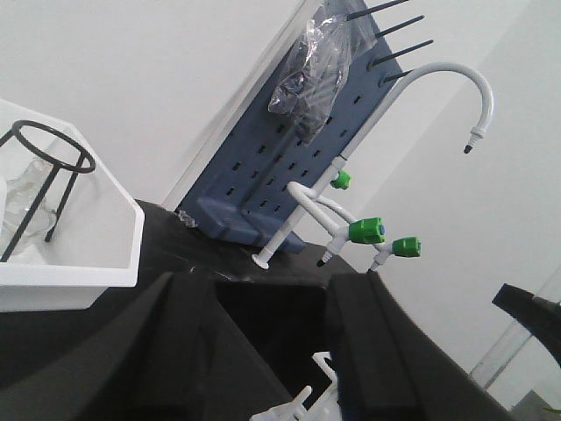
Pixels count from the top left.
**Question:** Tell me whether the spot at pixel (434, 381) is closer to the camera than the spot at pixel (24, 211). Answer yes or no.
**Answer:** yes

**Question:** how far away is the spot at pixel (200, 381) from the camera in this shot
Reply in plain English.
**Answer:** About 8.5 cm from the camera.

**Question:** Is the spot at pixel (295, 47) nearer than 200 cm to the camera or not? Answer yes or no.
**Answer:** yes

**Question:** distance from camera to the spot at pixel (166, 58)? Reply in plain English.
**Answer:** Somewhere near 64.1 cm.

